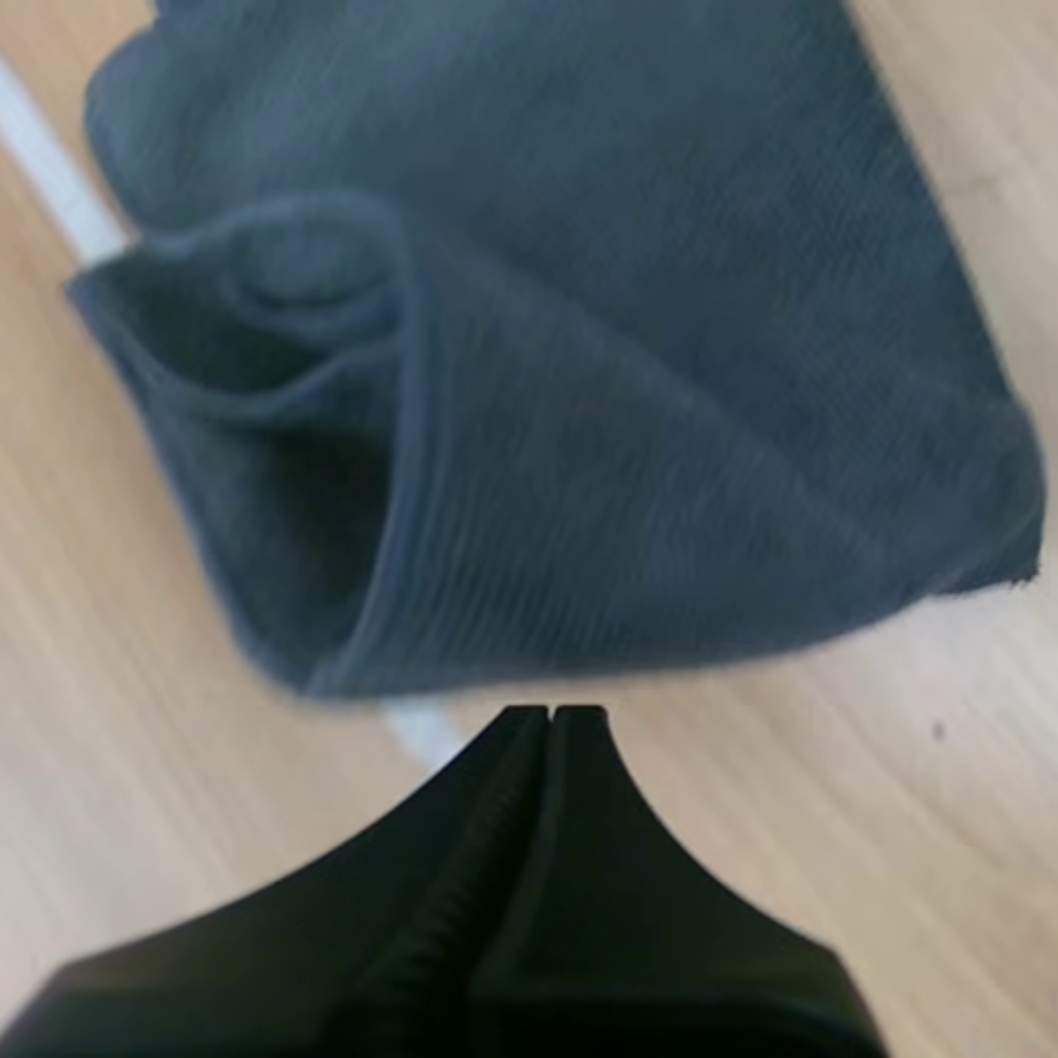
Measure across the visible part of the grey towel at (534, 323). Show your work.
Actual size ≈ 19.9 cm
Endpoints: (115, 363), (967, 283)
Size in the image = √((967 − 115)² + (363 − 283)²) = 856 px
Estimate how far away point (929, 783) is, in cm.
20.9
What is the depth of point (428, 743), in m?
0.216
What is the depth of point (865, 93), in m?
0.188
